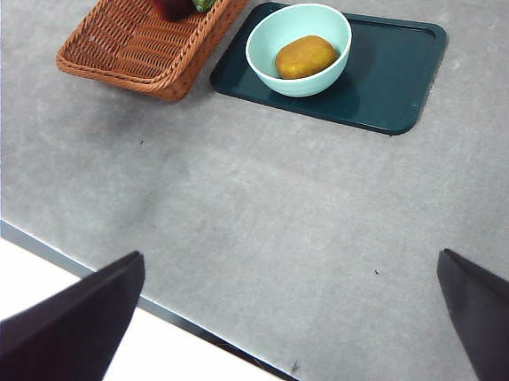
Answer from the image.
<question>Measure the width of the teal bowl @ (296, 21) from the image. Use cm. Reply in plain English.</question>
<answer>The estimated width of the teal bowl @ (296, 21) is 11.7 centimetres.</answer>
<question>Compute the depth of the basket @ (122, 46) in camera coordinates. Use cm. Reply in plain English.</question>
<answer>The image puts the basket @ (122, 46) at a depth of 57.8 centimetres.</answer>
